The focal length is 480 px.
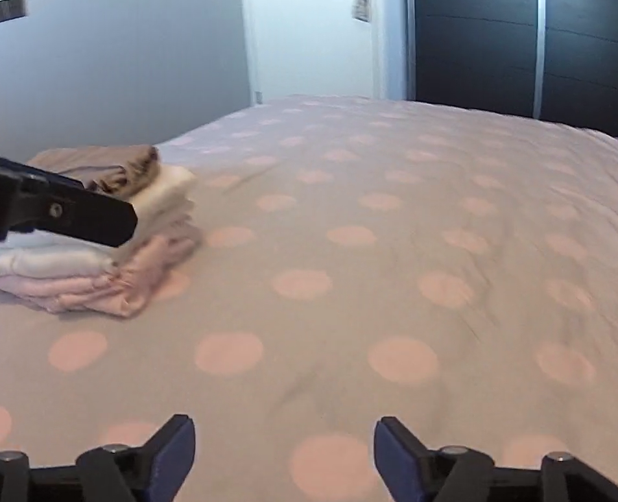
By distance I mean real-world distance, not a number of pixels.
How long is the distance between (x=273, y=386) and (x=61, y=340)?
0.930 ft

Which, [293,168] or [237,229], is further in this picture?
[293,168]

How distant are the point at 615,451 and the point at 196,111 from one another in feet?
8.295

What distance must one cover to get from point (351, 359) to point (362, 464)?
135 millimetres

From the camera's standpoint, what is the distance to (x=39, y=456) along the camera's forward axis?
1.251 ft

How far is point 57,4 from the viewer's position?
1656 mm

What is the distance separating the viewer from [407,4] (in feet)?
7.644

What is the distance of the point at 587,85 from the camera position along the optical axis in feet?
6.810

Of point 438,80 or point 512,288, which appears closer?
point 512,288

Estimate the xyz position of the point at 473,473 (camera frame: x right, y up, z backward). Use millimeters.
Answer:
(32, -41, -81)

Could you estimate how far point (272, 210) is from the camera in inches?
33.08

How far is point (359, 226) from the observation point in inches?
30.36

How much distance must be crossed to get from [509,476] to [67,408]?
472 mm

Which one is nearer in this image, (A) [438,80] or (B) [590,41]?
(B) [590,41]

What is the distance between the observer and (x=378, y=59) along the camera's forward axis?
2.520 m

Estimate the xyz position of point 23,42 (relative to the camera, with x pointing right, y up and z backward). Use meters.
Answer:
(-1.120, 0.876, -1.574)

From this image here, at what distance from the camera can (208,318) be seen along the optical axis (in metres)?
0.565

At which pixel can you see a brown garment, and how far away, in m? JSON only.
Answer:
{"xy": [134, 168], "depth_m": 0.602}
